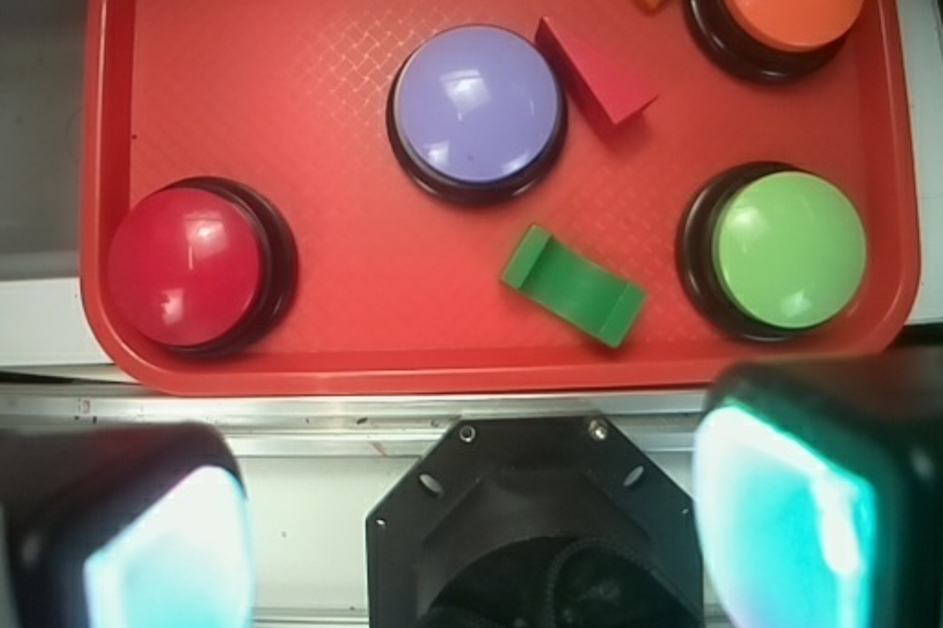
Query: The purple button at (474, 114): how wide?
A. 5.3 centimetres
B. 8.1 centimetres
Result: B.
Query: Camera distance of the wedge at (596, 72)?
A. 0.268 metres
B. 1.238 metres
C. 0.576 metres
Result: A.
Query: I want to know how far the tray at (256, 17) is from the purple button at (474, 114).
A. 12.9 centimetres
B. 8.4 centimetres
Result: A.
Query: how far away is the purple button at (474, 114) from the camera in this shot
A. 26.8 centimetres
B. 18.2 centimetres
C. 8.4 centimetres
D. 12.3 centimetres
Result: A.
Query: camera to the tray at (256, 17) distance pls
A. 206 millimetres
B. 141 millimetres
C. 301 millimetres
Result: C.
